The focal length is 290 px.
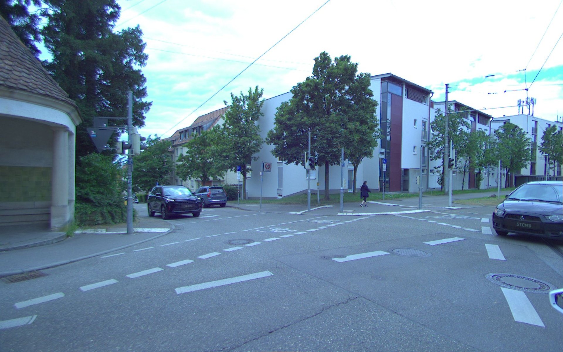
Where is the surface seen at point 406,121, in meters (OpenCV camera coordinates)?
(12.80, -5.67, 30.03)

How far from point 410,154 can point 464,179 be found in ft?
50.2

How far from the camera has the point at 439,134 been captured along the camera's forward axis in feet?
98.8

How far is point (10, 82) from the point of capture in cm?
283

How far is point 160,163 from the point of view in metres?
53.3

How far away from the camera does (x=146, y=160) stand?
1899 inches

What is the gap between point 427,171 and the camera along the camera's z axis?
1354 inches

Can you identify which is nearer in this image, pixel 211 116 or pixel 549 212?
pixel 549 212

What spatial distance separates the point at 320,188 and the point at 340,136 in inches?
366

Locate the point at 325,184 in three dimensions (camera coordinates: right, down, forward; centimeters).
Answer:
(314, 49, 2142)

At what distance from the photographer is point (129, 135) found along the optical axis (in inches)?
351

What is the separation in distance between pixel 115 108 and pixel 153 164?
40272mm

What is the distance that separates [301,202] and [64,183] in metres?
14.4

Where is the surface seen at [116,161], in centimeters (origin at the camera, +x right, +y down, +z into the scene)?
(-627, -62, 1085)

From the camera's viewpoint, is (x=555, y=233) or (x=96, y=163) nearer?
(x=555, y=233)

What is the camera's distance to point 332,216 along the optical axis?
1242 centimetres

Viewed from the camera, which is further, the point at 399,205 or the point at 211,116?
the point at 211,116

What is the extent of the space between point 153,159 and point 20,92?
5246 cm

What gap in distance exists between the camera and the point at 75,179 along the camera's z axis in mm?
10515

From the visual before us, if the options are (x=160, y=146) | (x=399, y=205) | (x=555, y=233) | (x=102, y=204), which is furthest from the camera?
(x=160, y=146)

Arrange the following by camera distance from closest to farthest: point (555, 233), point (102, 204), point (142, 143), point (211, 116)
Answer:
1. point (555, 233)
2. point (142, 143)
3. point (102, 204)
4. point (211, 116)

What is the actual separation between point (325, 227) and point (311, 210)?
6.47 m

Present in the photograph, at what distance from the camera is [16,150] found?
313 centimetres
